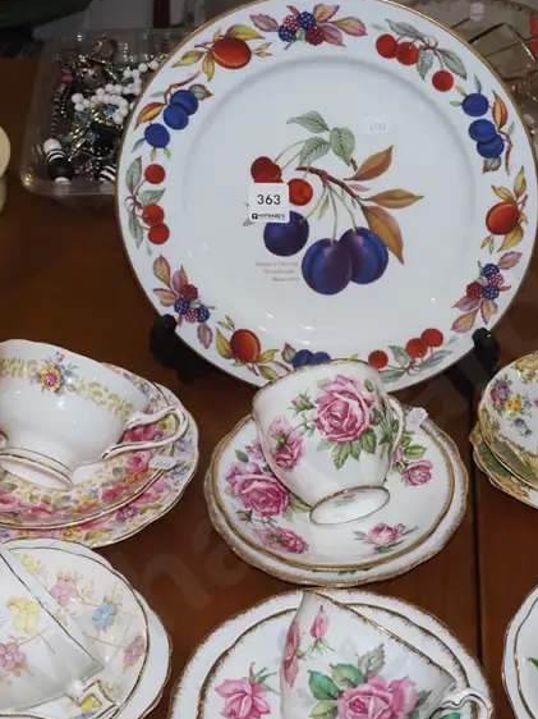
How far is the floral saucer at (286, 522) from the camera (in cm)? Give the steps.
Edge pixels: (204, 494), (468, 486)
Actual span ≈ 16.0 cm
Apparent span = √((468 − 204)² + (494 − 486)²) = 264 px
Focal length ≈ 1210 px
Distance = focal length × actual span / apparent span = 1210 × 16.0 / 264 = 73.3 cm
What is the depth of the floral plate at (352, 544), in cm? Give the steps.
Edge pixels: (205, 490), (465, 492)
Actual span ≈ 15.7 cm
Apparent span = √((465 − 205)² + (492 − 490)²) = 260 px
Distance = focal length × actual span / apparent span = 1210 × 15.7 / 260 = 73.1 cm
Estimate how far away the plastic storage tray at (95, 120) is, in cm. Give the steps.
Edge pixels: (121, 31), (46, 197)
Actual span ≈ 14.4 cm
Apparent span = √((121 − 46)² + (197 − 31)²) = 182 px
Distance = focal length × actual span / apparent span = 1210 × 14.4 / 182 = 95.7 cm
